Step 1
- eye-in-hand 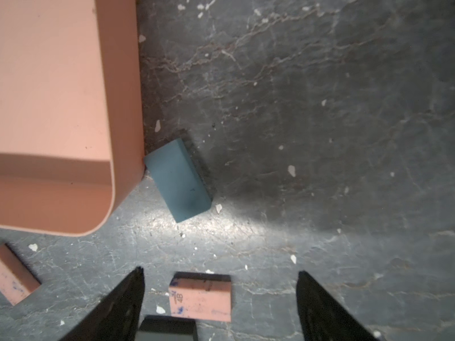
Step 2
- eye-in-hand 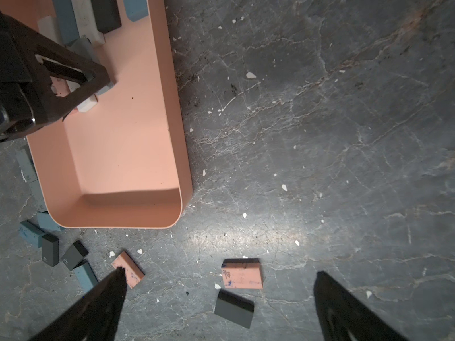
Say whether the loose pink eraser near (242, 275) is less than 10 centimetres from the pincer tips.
No
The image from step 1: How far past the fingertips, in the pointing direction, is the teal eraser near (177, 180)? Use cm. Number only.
3.9
